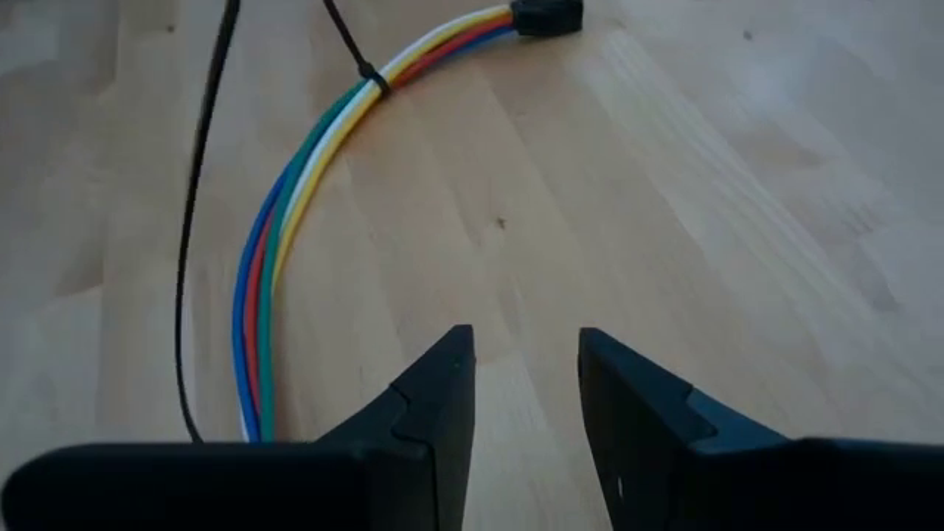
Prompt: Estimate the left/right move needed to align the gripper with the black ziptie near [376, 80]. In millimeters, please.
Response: Left 65 millimeters.

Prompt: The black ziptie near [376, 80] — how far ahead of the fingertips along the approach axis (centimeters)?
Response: Roughly 18.9 centimeters.

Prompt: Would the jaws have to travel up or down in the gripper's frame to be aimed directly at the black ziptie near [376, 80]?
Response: Up.

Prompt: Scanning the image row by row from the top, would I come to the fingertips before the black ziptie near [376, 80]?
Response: No.

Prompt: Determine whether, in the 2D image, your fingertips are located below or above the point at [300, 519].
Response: Above.

